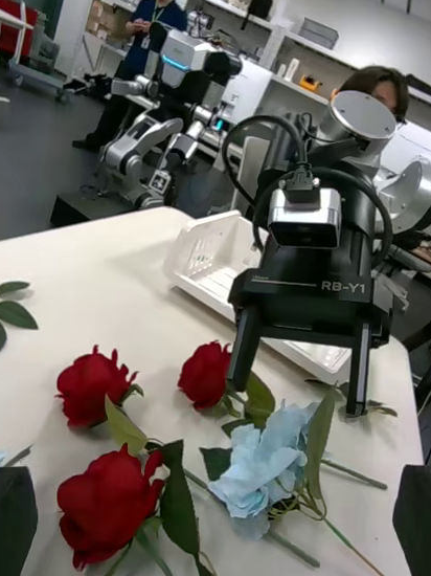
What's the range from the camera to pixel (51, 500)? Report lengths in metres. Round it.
0.35 metres
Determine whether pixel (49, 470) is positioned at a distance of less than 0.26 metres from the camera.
no
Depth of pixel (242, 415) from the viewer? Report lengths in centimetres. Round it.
53 centimetres
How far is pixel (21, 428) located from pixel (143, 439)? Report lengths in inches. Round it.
5 inches
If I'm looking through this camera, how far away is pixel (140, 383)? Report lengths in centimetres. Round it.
51 centimetres
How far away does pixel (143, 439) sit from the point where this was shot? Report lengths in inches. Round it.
15 inches
